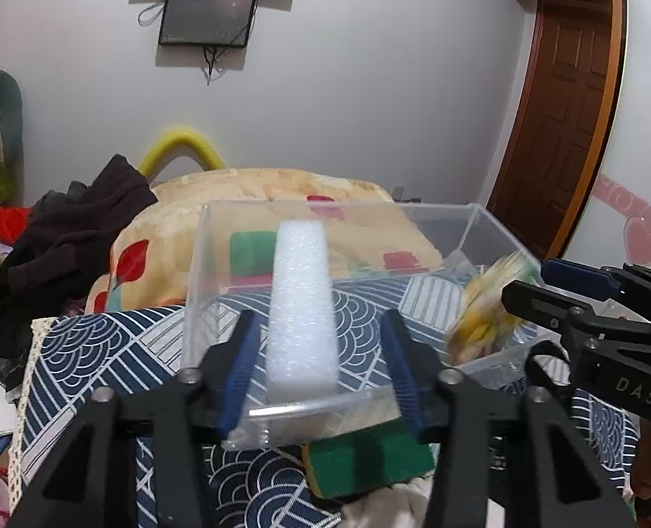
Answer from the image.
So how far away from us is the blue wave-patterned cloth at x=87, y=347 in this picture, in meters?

Relative to the camera, the blue wave-patterned cloth at x=87, y=347 sits at a depth of 0.166 m.

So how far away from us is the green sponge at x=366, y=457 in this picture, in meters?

The depth of the green sponge at x=366, y=457 is 0.132 m.

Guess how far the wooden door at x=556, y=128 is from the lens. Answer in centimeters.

The wooden door at x=556, y=128 appears at a camera distance of 141.8 cm.

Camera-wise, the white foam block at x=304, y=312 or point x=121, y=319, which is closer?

Looking at the white foam block at x=304, y=312 and point x=121, y=319, the camera sits closer to the white foam block at x=304, y=312.

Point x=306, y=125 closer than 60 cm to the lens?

No.

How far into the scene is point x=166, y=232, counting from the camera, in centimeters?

In this image, the depth of point x=166, y=232 is roughly 47.1 cm.

